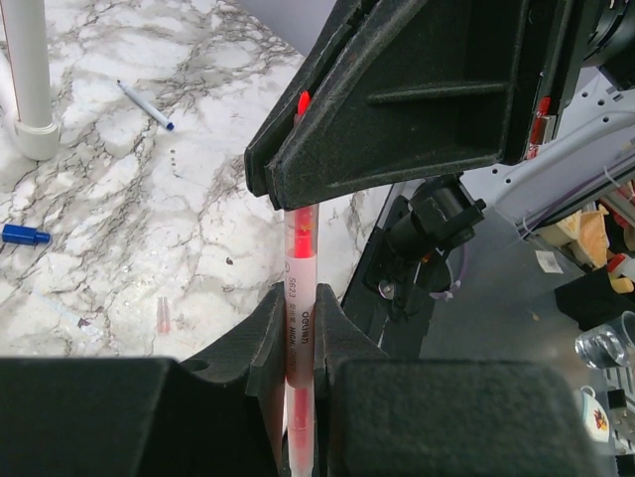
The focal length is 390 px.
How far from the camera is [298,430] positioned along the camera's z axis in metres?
0.14

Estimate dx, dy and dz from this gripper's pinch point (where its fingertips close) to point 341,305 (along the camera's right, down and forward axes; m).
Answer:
(0.033, 0.059, 0.338)

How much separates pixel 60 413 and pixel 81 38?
598mm

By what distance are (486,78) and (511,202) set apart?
742mm

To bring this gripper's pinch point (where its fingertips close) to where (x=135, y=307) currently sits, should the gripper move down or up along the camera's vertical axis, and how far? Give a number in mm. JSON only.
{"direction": "down", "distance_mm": 41}

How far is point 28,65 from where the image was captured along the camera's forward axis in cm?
29.7

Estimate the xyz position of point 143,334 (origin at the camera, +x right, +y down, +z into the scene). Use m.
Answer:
(-0.163, 0.083, 0.355)

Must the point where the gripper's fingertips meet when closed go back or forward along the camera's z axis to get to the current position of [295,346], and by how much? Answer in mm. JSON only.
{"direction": "back", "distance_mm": 23}

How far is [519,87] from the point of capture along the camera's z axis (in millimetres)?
120

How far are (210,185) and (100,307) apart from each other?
19.1 centimetres

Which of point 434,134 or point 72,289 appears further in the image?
point 72,289

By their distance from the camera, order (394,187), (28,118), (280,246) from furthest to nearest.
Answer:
(394,187) → (280,246) → (28,118)

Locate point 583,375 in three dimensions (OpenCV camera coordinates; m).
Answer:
(0.452, 0.226, 0.660)

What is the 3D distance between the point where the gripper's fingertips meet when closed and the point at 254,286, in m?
0.29

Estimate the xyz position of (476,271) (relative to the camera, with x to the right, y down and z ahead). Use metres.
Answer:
(0.263, 0.048, 0.653)

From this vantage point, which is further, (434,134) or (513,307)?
(513,307)

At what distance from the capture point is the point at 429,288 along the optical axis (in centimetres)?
56.8

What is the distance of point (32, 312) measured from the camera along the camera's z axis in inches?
12.61

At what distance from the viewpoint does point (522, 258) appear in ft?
2.45

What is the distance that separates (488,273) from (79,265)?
23.57 inches

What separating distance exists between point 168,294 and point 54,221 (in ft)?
0.41

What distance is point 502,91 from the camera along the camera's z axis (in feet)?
0.39

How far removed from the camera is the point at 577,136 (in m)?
0.41

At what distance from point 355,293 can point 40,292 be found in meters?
0.33

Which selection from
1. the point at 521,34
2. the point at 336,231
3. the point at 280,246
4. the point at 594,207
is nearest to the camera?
the point at 521,34

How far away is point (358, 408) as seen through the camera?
0.104 feet
